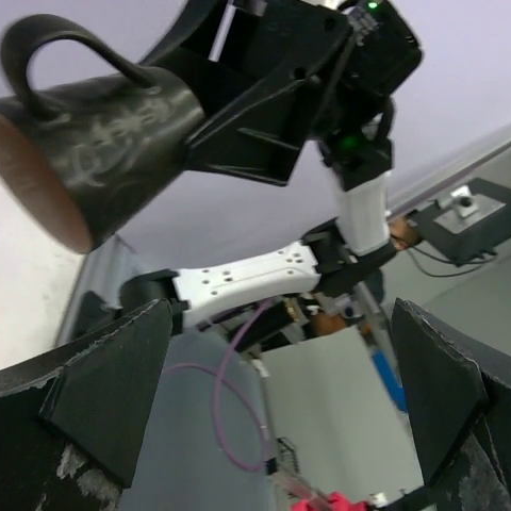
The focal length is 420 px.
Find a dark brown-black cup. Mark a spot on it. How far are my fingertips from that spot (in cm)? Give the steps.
Where the fingertips would meet: pixel (277, 327), depth ≈ 14.8 cm
Dark brown-black cup: pixel (84, 151), depth ≈ 15.1 cm
Forward = object depth - fingertip depth = 15.1 - 14.8 = 0.3 cm
Right of the fingertips ≈ -7.1 cm
Down from the fingertips ≈ -6.4 cm
Straight-line distance = √(forward² + right² + down²) = √(0.3² + (-7.1)² + (-6.4)²) = 9.6 cm
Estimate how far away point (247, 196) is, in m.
0.81
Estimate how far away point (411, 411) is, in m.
0.12
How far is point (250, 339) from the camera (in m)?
1.02
